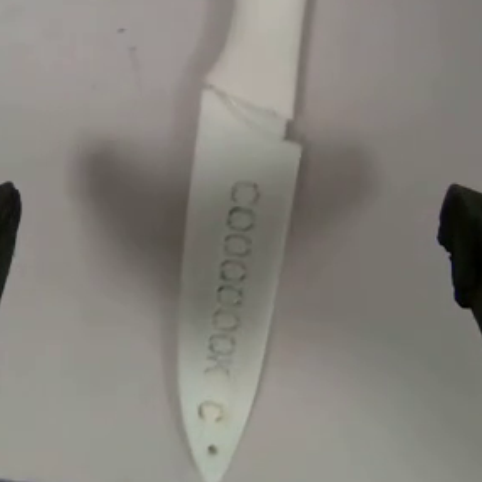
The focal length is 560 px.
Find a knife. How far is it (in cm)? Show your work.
Location: (244, 171)
Opposite edges: (189, 189), (292, 201)
Apparent size = sqrt((292 - 189)**2 + (201 - 189)**2) = 104 px
Actual size ~ 2.8 cm
Depth = focal length * actual size / apparent size = 560 * 2.8 / 104 = 15.1 cm
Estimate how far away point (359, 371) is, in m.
0.17
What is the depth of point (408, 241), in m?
0.16
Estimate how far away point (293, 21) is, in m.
0.14
